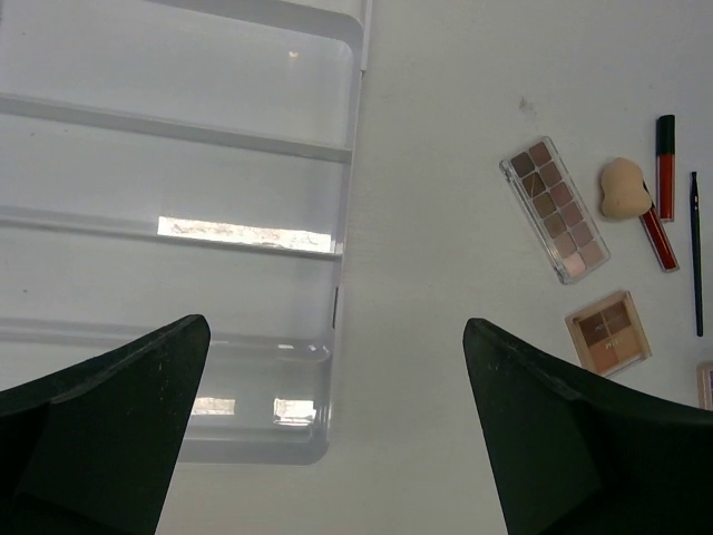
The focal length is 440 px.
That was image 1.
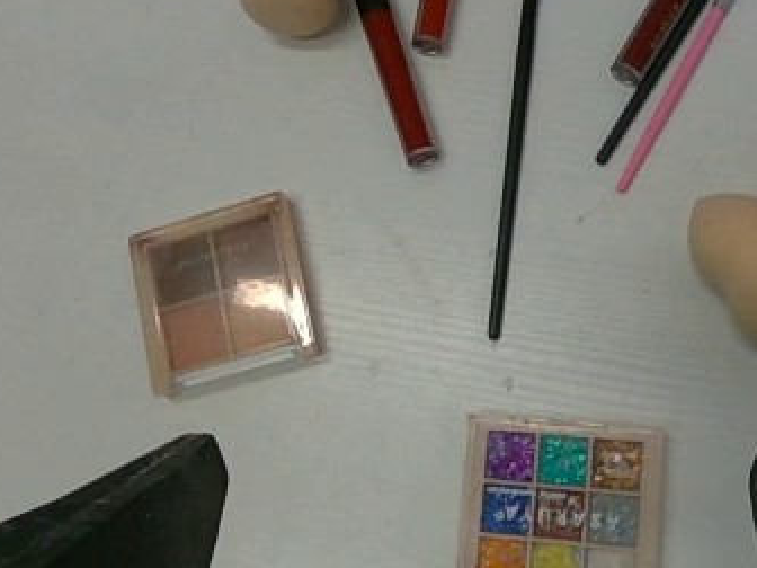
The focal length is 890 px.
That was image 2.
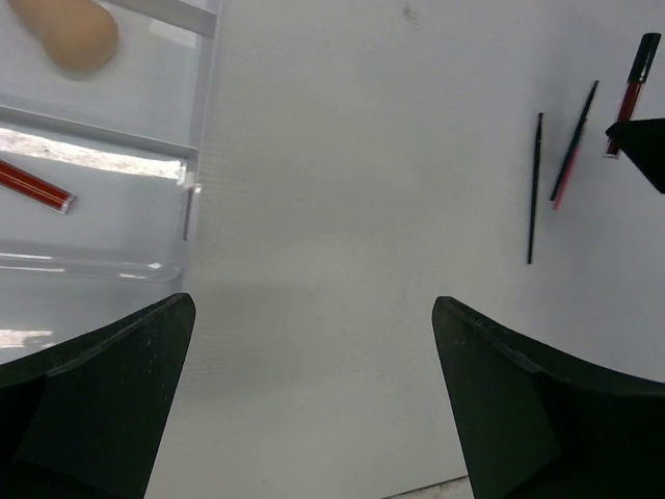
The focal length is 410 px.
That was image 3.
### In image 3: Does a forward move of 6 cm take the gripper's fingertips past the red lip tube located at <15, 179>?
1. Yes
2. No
2. No

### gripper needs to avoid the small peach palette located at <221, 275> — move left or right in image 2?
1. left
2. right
2. right

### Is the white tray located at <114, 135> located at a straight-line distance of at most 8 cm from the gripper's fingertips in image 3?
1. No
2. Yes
1. No

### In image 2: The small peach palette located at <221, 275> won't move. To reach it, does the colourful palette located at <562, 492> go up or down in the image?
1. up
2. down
1. up

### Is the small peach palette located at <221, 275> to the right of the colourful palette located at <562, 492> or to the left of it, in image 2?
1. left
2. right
1. left

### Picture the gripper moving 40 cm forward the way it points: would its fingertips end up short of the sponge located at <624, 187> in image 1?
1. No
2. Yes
1. No

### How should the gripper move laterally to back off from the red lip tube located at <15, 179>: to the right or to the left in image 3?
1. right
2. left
1. right

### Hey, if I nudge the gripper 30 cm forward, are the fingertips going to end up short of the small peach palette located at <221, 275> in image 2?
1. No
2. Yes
1. No

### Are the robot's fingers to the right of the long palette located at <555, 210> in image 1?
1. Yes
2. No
2. No

